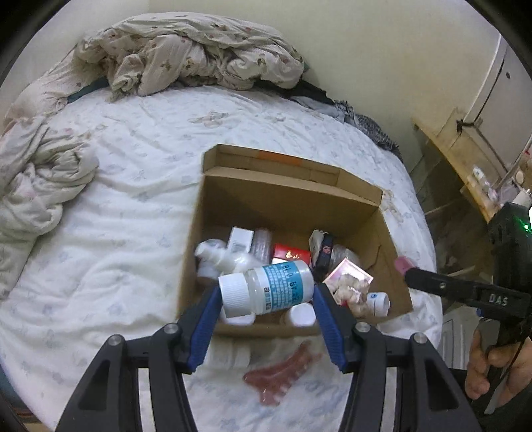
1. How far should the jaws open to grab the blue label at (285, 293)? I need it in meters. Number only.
0.021
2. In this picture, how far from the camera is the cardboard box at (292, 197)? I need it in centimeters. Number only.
28.6
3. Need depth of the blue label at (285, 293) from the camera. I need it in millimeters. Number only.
106
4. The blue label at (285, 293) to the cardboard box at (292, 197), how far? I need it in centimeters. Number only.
20.0
